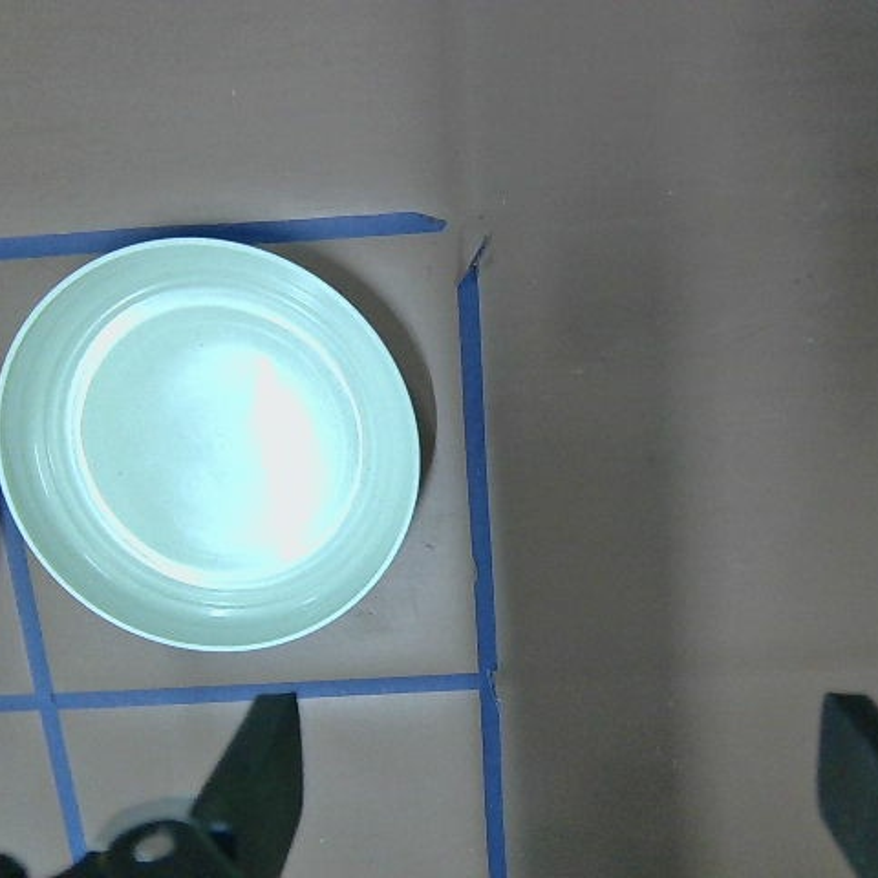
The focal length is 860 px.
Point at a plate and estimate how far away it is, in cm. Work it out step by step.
Pixel: (207, 428)
Endpoints: (206, 240), (206, 648)
Apparent size = 648 − 240 = 408 px
True size ≈ 19.8 cm
Depth = focal length × true size / apparent size = 860 × 19.8 / 408 = 41.7 cm
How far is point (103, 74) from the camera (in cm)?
37.3
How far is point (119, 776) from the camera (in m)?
0.476
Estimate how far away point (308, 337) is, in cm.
39.8
